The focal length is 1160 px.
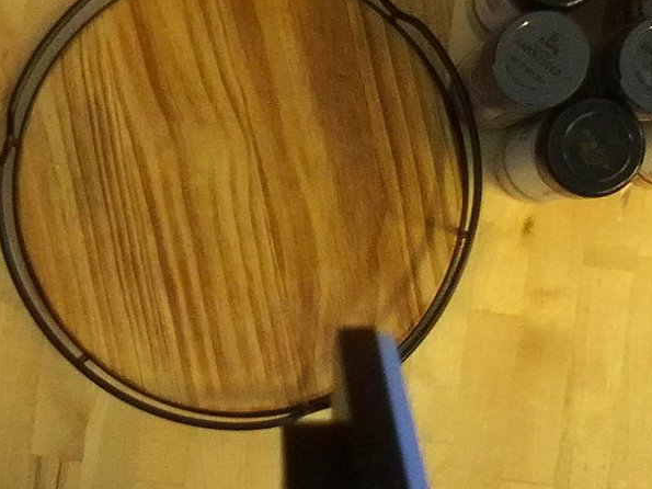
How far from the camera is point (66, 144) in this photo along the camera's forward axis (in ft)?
1.91

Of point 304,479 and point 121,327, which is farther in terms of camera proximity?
point 121,327

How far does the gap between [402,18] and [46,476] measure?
30.5cm

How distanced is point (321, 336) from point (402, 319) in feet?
0.14

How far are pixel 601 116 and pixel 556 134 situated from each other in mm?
21

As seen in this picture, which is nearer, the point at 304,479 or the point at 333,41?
the point at 304,479

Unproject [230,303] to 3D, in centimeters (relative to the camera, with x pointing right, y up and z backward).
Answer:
(-4.9, -3.0, -58.6)

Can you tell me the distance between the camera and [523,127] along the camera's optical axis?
0.54m

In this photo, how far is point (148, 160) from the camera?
58.3 centimetres

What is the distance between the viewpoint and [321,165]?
1.931 feet

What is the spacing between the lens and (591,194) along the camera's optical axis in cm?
51.4

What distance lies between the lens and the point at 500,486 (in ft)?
2.04

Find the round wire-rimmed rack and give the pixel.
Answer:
(244, 190)

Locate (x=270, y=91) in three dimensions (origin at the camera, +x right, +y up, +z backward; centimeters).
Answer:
(-2.9, 7.7, -58.7)

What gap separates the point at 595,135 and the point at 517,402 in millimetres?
173

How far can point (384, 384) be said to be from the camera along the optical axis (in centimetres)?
13.0

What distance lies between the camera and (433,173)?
59.2cm
